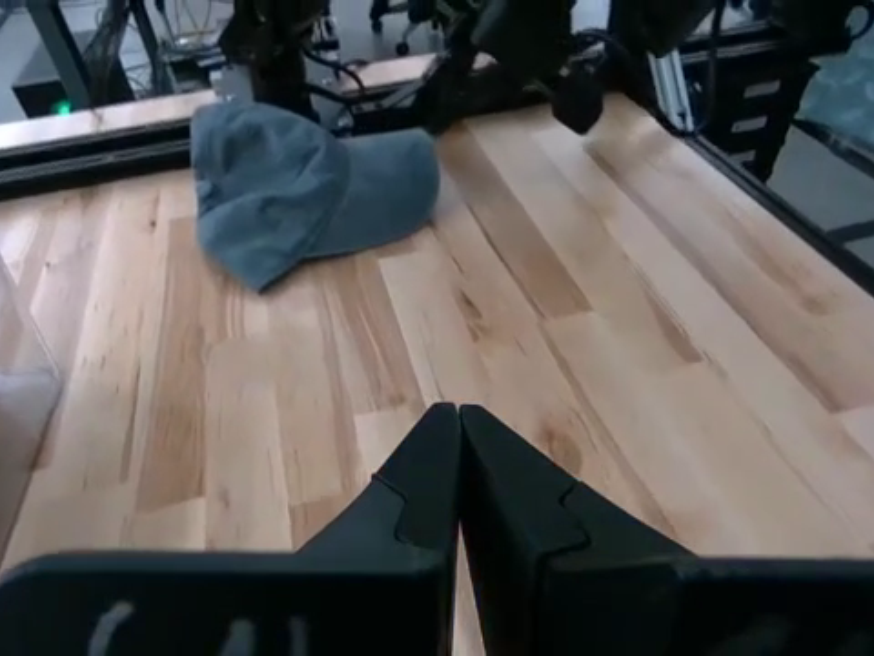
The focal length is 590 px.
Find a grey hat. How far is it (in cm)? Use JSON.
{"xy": [308, 194], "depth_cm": 45.2}
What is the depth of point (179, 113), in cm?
67.4
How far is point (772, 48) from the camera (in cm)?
66.4
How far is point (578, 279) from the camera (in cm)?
43.6
